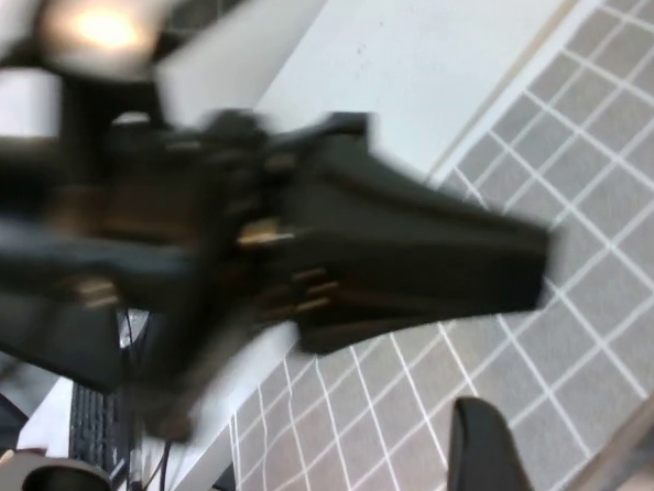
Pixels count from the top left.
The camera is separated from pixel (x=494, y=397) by 0.393 meters.
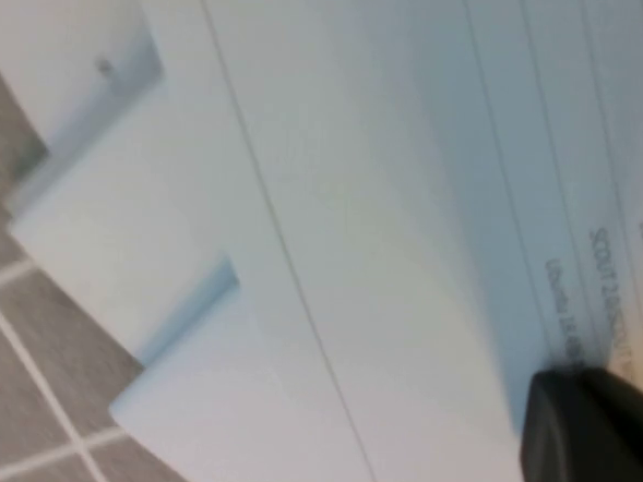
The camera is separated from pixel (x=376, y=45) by 0.097 meters.
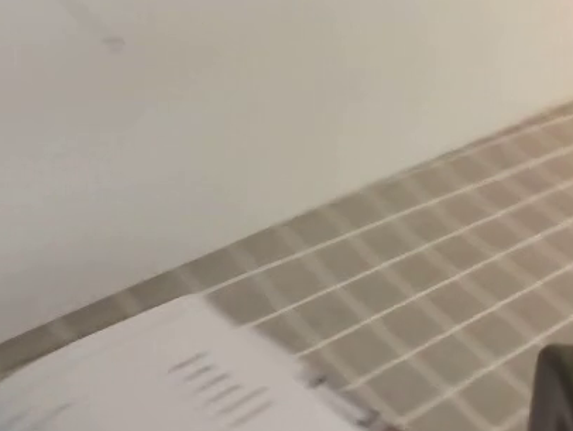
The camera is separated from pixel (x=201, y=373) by 0.580 meters.
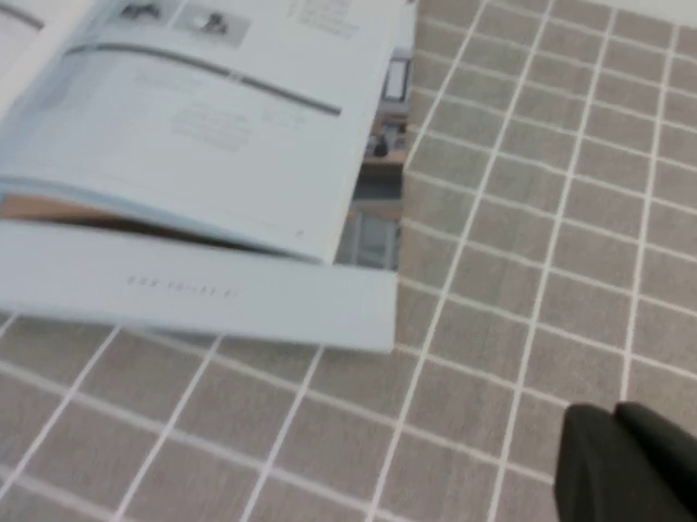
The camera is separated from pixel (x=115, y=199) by 0.339 meters.
